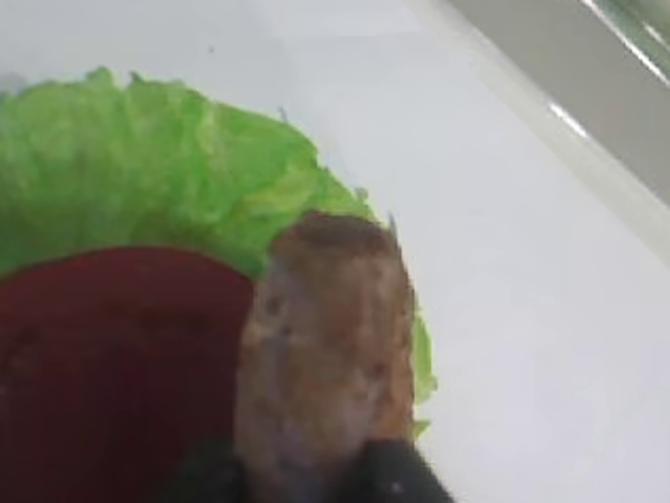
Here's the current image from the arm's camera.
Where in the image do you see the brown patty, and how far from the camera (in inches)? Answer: x=335, y=364, 5 in
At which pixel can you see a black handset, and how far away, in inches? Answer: Not visible
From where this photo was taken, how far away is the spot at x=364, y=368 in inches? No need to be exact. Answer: 5
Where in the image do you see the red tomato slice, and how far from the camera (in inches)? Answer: x=47, y=427, 7 in
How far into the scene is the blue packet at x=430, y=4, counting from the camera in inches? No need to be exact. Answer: Not in view
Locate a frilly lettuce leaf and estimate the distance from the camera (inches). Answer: x=47, y=172, 7 in
